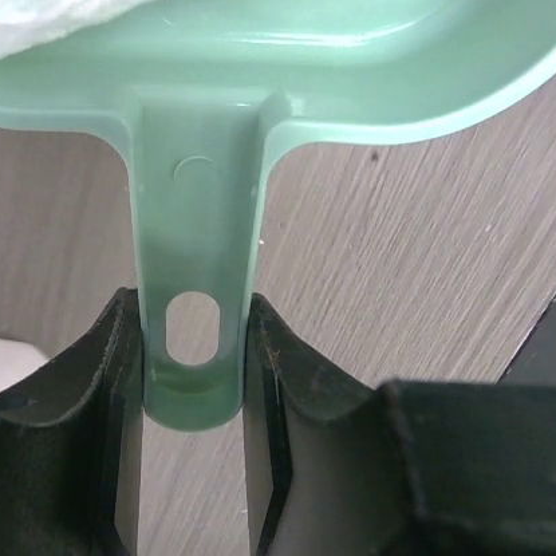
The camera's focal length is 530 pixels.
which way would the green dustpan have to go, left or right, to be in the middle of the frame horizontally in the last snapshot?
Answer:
left
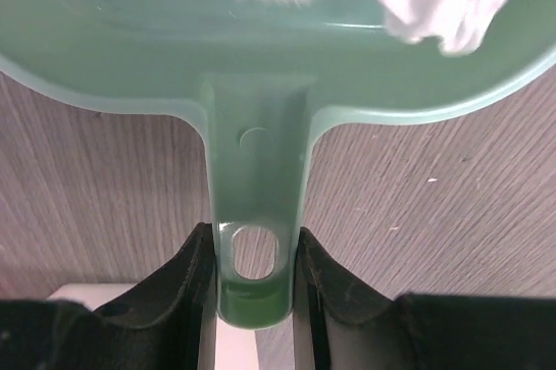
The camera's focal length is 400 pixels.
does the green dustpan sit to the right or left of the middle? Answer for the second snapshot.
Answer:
left
